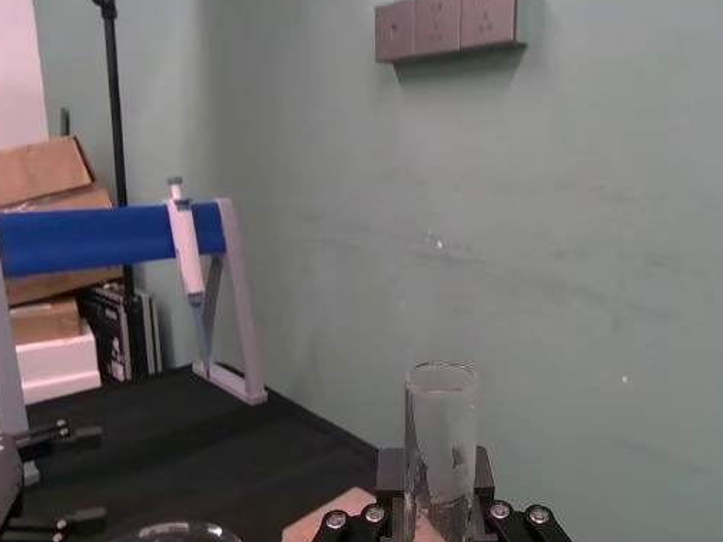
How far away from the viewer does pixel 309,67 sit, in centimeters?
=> 109.8 cm.
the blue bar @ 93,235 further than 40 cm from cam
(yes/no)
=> Yes.
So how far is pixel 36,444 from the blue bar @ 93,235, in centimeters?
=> 28.7 cm.
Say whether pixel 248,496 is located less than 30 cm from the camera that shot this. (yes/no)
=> No.
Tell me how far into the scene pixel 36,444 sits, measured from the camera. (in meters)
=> 0.442 m.
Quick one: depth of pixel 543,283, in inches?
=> 30.7 in.
